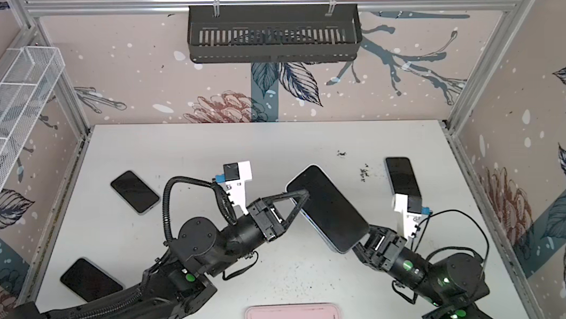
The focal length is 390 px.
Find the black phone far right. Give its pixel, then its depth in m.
(402, 179), 1.111 m
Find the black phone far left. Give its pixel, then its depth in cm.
(132, 188), 109.4 cm
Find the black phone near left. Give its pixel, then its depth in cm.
(87, 275), 93.0 cm
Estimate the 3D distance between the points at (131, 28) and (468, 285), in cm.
95.6
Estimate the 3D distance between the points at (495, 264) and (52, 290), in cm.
106.0
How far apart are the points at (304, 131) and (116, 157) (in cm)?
59.2
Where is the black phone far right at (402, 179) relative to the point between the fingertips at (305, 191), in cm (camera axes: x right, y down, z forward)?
34.5, 0.1, 45.6
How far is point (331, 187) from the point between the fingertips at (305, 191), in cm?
4.6
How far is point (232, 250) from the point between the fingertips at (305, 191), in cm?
15.6
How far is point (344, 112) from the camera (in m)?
1.265
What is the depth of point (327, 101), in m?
1.244
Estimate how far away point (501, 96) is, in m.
1.058
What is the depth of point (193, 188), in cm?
65.7
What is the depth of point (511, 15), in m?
0.980
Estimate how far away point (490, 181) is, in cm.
109.8
